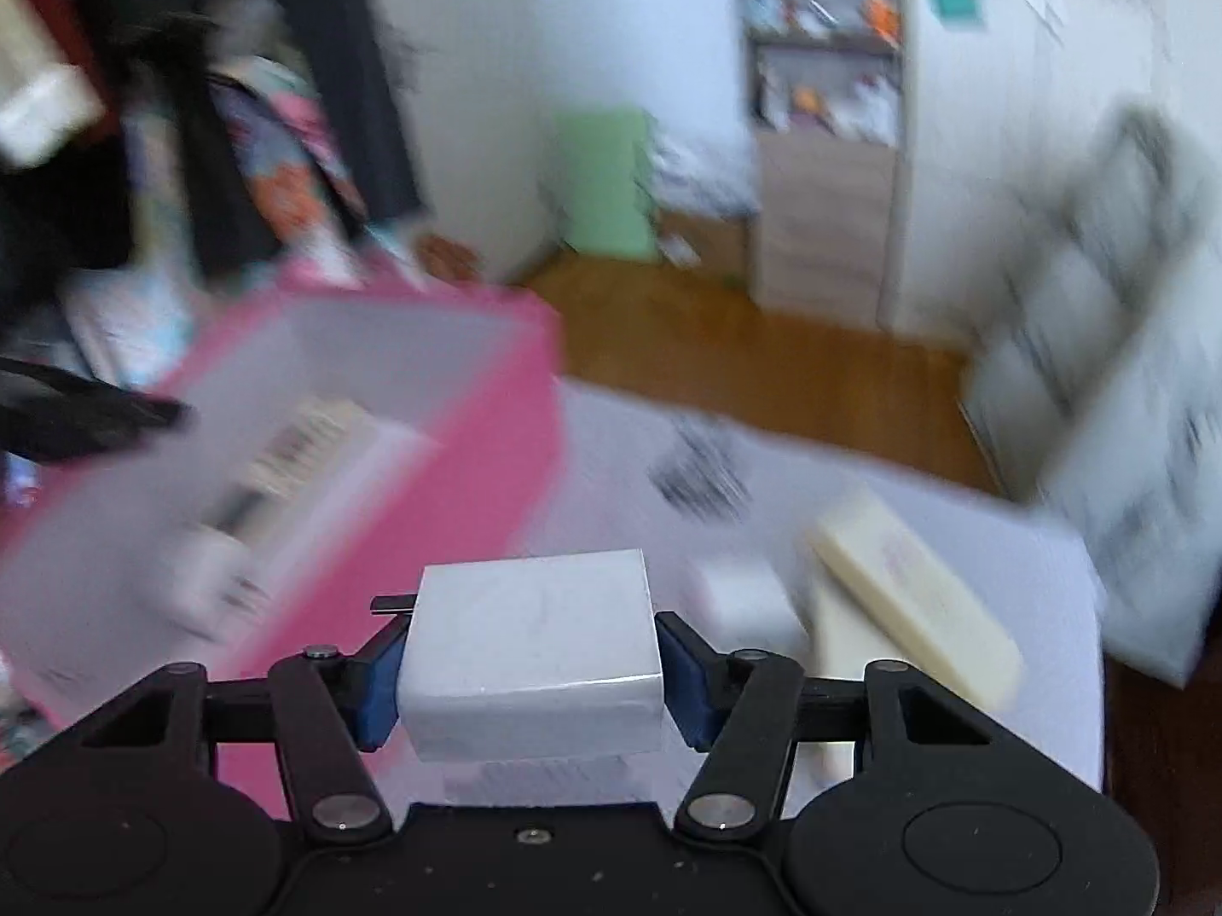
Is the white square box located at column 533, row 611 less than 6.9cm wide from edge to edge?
yep
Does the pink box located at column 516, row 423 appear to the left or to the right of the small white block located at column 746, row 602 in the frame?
left
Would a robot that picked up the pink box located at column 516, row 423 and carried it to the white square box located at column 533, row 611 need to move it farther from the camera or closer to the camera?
closer
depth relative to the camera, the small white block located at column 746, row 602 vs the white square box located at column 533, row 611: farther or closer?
farther
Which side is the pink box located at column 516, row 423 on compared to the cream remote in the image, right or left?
left
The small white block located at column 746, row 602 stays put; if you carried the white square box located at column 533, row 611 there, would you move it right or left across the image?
right
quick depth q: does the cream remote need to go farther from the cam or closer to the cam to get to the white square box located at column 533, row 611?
closer
